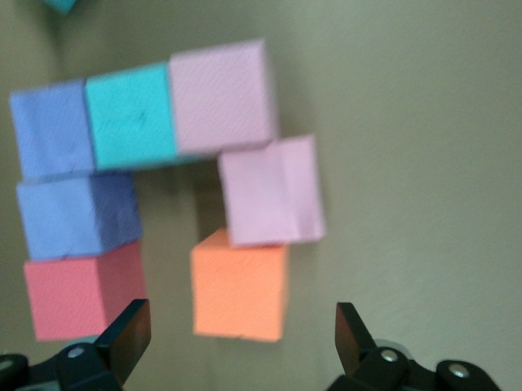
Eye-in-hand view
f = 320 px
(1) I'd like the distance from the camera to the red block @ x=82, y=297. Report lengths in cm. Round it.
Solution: 23
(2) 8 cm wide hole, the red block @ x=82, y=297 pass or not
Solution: yes
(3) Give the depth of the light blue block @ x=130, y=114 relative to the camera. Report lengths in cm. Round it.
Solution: 20
